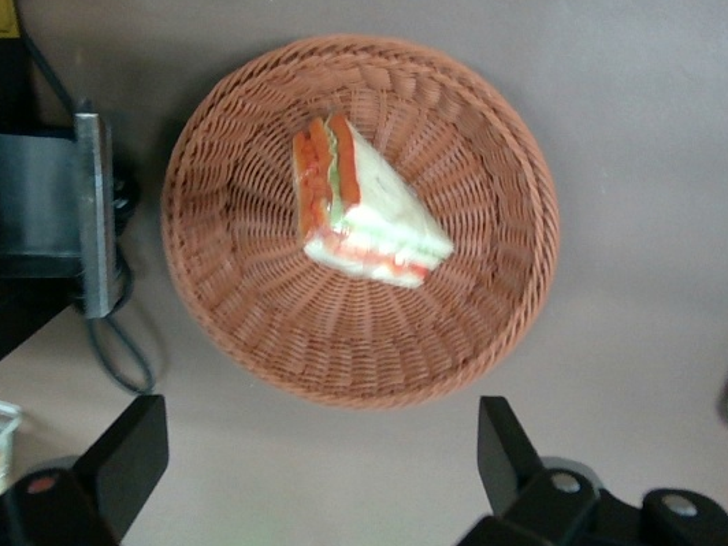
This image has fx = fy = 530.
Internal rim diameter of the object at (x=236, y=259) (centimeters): 27
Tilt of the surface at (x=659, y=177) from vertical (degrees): 90
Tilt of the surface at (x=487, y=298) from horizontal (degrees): 61
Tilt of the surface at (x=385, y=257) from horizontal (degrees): 47
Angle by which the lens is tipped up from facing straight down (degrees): 26
